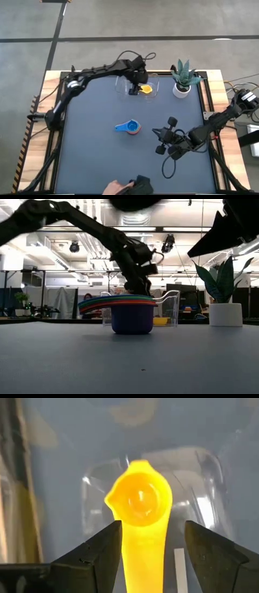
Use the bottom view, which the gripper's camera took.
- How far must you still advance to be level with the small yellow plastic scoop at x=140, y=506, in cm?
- 6.0cm.
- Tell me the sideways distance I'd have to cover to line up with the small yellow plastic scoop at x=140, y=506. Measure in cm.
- 0.8cm to the left.
